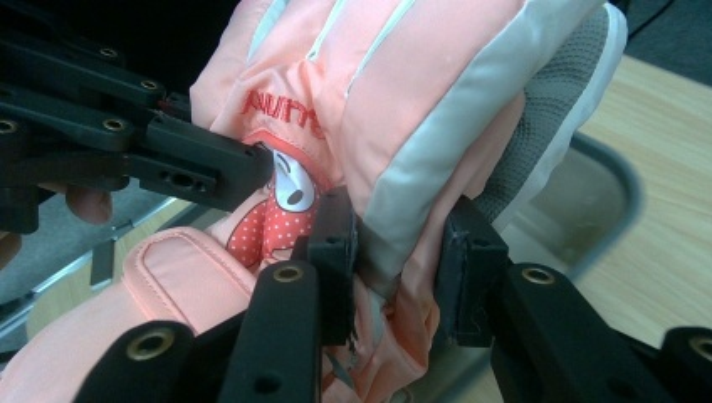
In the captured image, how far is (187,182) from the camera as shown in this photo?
0.097 m

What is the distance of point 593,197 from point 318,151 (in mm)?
205

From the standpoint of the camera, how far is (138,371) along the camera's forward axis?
4.8 centimetres

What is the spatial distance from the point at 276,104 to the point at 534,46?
0.206 feet

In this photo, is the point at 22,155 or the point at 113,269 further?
the point at 113,269

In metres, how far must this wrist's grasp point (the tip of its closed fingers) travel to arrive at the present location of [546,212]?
0.213

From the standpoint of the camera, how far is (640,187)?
0.626 feet

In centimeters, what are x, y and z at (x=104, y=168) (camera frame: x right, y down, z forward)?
(-6.7, -0.9, 9.7)

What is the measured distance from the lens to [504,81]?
0.219ft

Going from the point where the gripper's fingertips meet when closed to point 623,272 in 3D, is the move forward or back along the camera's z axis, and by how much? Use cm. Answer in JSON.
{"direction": "forward", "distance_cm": 14.1}

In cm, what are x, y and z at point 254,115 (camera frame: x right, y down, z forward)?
(-2.8, -2.4, 10.1)

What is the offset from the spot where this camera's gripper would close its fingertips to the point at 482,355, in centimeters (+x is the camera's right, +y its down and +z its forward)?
(7.6, 9.6, 12.9)

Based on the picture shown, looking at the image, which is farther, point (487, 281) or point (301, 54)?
point (301, 54)

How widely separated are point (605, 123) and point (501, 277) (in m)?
0.323

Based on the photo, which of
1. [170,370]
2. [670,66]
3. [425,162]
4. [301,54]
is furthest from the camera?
[670,66]

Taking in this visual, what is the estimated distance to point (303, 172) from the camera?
0.318ft

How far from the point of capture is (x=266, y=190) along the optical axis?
3.94 inches

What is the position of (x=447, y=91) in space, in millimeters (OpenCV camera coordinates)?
(17, -20, 66)

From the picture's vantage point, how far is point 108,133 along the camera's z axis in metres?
0.095

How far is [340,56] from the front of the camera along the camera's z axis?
0.087m

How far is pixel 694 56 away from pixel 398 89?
1493 millimetres

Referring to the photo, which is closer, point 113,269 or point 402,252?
point 402,252

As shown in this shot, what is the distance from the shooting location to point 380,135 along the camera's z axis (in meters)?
0.075

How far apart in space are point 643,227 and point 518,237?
3.49 inches

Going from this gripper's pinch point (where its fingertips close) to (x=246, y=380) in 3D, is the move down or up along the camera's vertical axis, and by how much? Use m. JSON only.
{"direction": "down", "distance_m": 0.016}

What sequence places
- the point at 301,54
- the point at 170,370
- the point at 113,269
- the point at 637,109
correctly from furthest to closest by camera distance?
the point at 113,269 → the point at 637,109 → the point at 301,54 → the point at 170,370

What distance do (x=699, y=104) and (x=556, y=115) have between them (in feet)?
1.042
